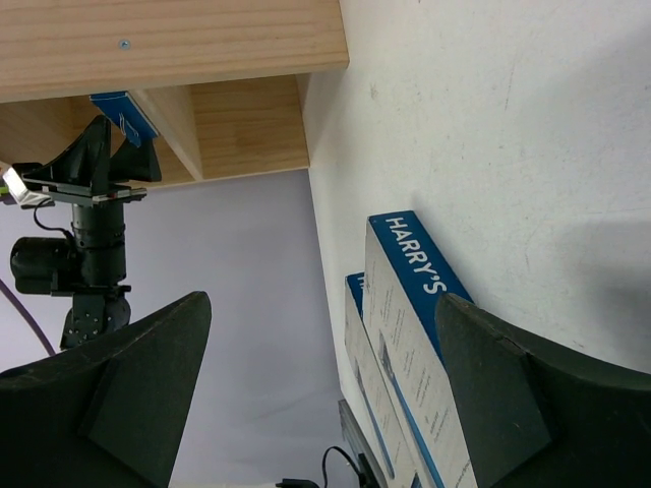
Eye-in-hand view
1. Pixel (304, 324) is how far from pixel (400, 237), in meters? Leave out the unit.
0.624
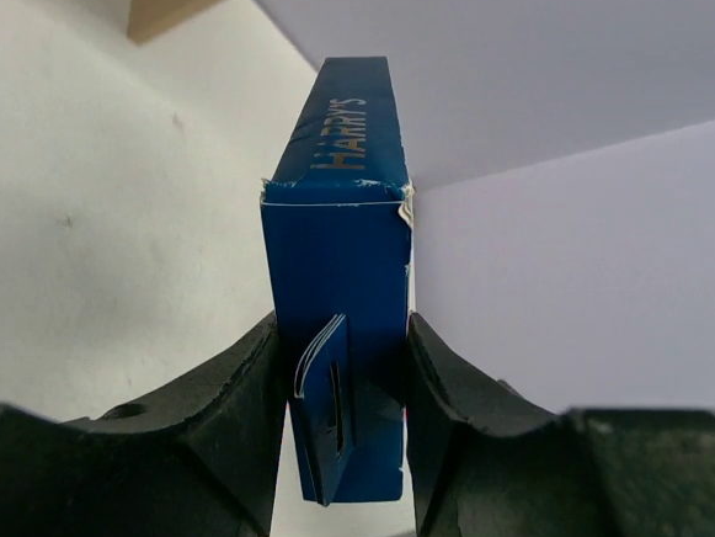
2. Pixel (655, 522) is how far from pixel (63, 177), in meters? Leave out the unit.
0.446
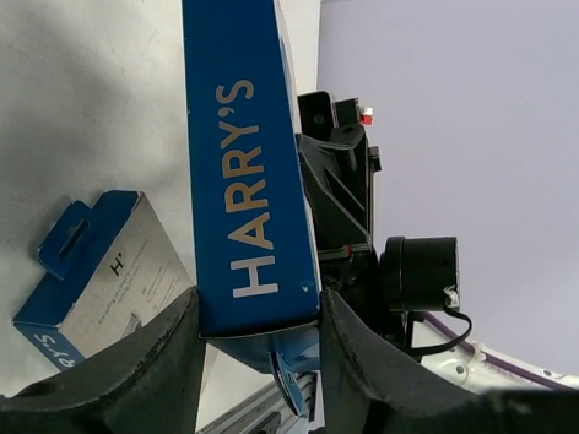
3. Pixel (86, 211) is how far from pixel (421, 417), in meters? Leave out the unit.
0.301
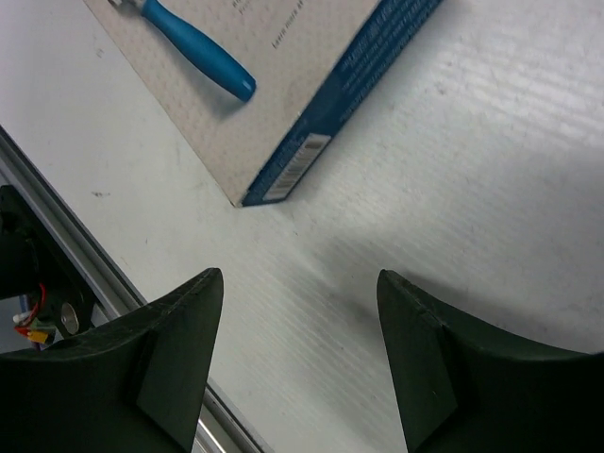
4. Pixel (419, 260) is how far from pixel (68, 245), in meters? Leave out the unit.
0.314
